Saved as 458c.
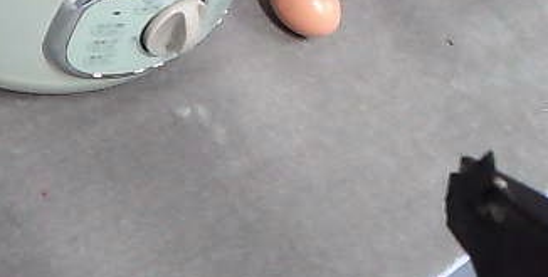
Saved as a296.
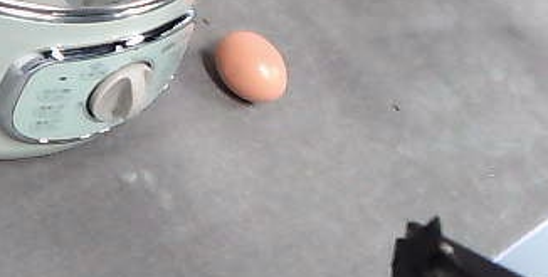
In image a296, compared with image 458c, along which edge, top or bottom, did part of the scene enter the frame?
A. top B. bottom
A.

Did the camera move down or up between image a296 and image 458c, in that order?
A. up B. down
B.

